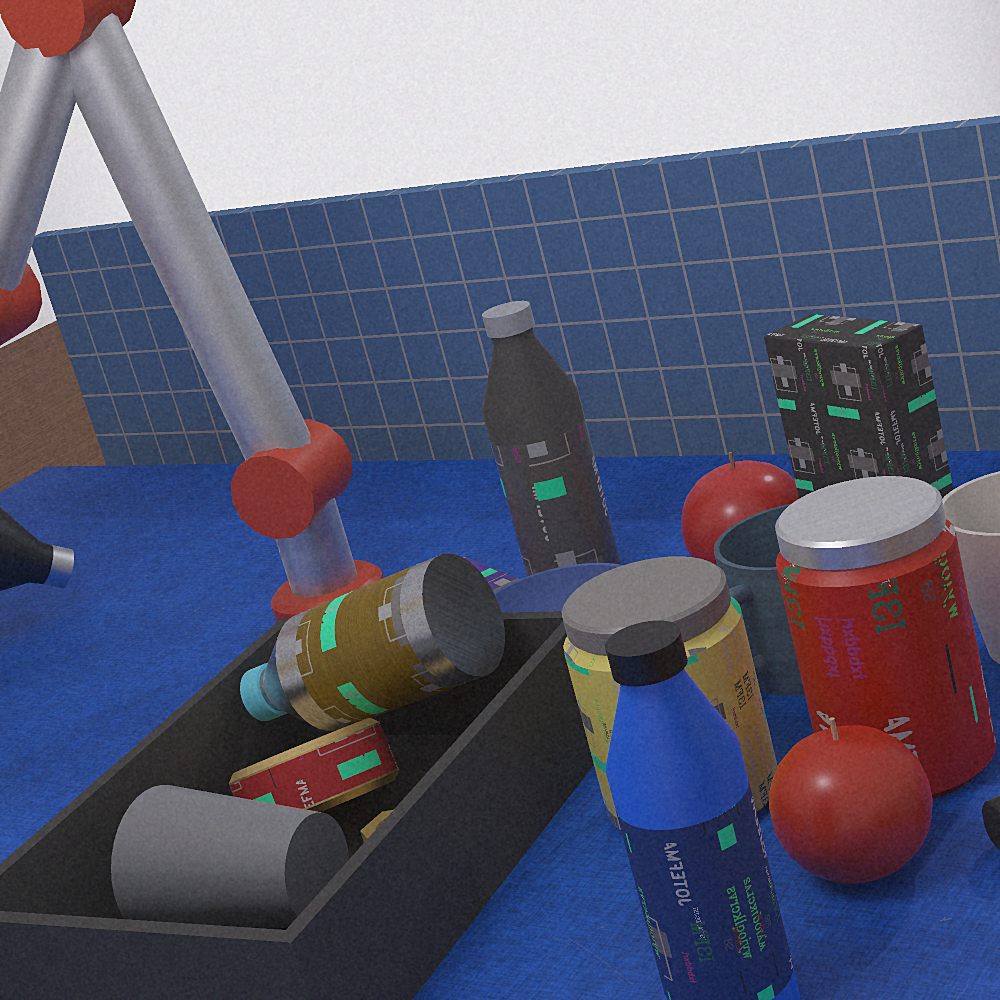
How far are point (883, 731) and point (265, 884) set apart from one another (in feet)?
0.97

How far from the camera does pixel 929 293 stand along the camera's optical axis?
1398 mm

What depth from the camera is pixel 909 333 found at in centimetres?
109.3

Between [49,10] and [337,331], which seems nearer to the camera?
[49,10]

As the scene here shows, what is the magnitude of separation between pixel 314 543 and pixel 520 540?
0.442 ft

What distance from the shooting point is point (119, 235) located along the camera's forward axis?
1821 millimetres

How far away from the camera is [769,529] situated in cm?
113.1

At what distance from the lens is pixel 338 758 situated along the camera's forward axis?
1016 mm

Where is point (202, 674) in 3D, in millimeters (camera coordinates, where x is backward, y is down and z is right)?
(-1316, 114, -195)

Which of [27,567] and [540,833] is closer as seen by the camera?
[540,833]

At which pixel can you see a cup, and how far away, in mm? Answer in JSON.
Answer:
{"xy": [221, 859], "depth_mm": 940}

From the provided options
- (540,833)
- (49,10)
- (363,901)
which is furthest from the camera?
(49,10)

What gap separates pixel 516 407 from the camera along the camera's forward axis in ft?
3.98

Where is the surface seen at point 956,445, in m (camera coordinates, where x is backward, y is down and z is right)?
(-1.437, -0.039, 0.327)

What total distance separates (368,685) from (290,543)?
0.27 metres

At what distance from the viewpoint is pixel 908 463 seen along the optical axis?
1107 mm

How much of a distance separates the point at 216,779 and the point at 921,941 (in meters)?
0.42

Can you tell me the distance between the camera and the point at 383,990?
2.888ft
